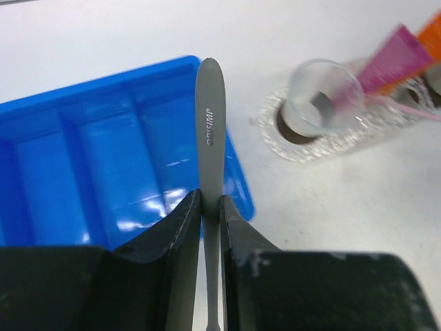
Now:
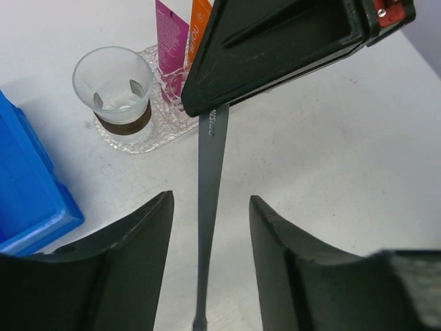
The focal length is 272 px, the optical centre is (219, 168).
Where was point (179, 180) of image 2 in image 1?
[328, 197]
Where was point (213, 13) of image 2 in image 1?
moved
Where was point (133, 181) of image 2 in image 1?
[285, 187]
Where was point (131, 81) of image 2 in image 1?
[320, 94]
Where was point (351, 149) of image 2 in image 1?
out of view
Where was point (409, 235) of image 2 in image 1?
out of view
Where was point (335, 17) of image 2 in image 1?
moved
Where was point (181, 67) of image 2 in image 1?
[377, 91]
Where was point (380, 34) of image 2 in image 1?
moved
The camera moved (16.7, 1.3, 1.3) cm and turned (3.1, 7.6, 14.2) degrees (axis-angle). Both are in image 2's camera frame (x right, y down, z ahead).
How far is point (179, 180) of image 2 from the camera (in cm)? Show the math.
In image 1: (328, 197)
Lens distortion: small
Corrected for the turn = (328, 197) rotated by (-3.1, -7.6, -14.2) degrees = (294, 188)
Shift in x = 294 - 179 = 115 px
Pixels from centre = 294 - 219 = 75 px
Depth = (focal length · move right - pixels from centre · move ahead) / shift = (272 · 16.7 - 75 · 1.3) / 115 = (4542.4 - 97.5) / 115 = 4444.9 / 115 = 38.7 cm
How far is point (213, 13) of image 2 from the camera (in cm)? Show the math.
In image 1: it moved, so can't triangulate
Depth by eye ≈ 12.0 cm
